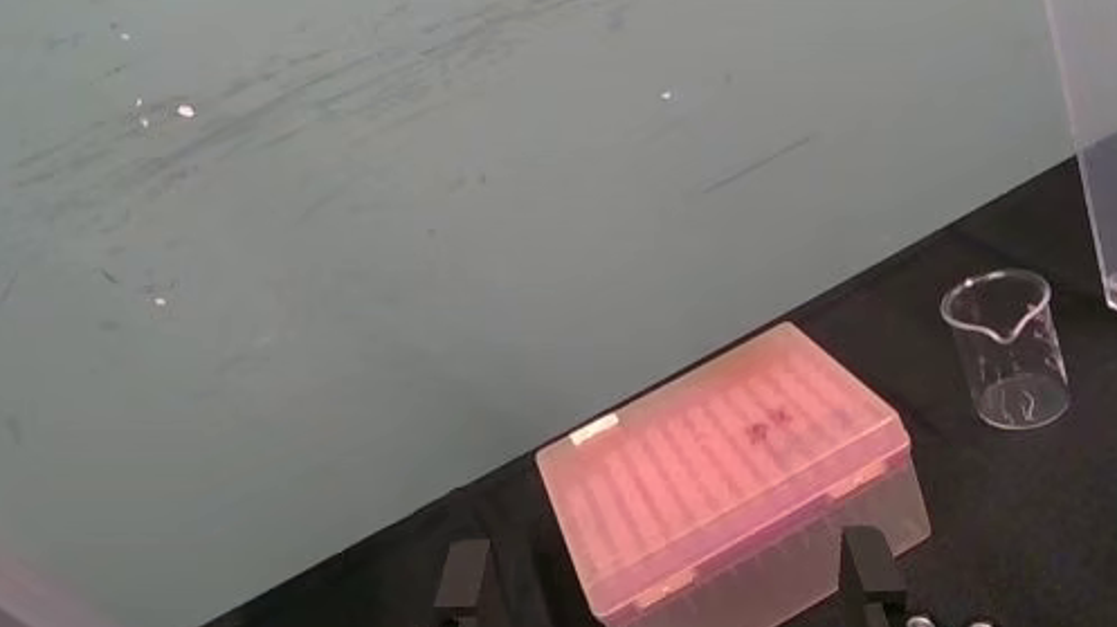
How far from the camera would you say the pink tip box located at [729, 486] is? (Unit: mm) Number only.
296

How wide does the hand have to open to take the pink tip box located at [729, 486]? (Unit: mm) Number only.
115

